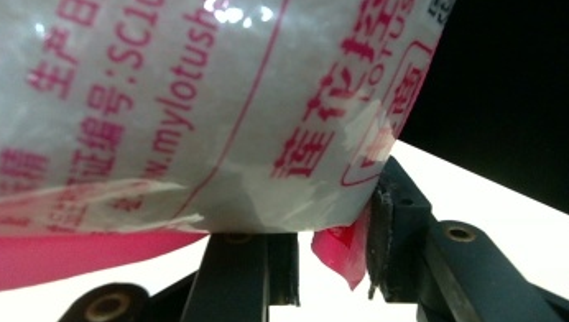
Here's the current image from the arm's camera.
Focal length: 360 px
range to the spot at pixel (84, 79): 43 mm
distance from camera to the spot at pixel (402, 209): 72 mm
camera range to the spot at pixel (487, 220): 250 mm
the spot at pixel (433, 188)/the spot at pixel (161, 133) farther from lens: the spot at pixel (433, 188)
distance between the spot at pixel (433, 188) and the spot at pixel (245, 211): 247 mm
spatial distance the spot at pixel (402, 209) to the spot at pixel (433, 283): 16 mm
